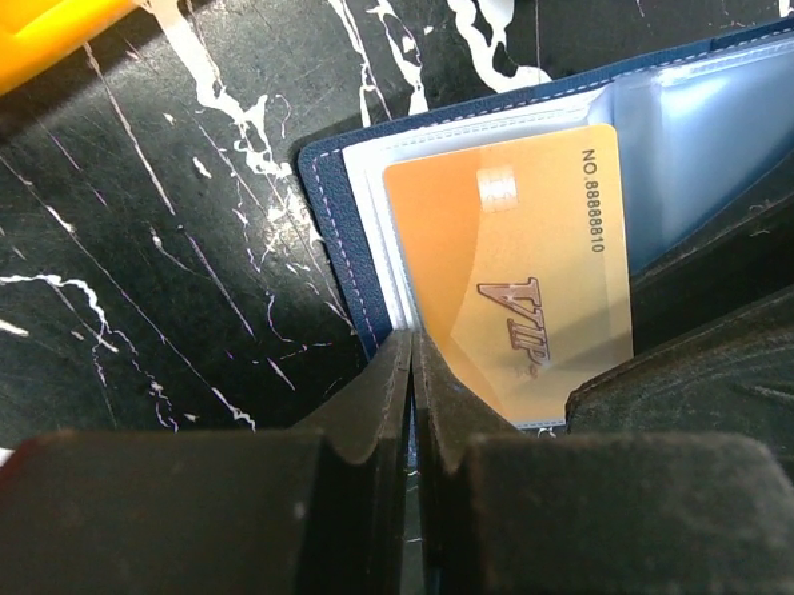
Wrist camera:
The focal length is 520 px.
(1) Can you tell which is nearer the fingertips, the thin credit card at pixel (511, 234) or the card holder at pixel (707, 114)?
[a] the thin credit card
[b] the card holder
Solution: a
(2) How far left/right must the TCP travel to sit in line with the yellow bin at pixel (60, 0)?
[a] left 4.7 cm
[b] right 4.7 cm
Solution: a
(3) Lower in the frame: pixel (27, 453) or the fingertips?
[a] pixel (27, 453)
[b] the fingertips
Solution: a
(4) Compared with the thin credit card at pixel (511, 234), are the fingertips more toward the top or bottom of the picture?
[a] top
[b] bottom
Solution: b
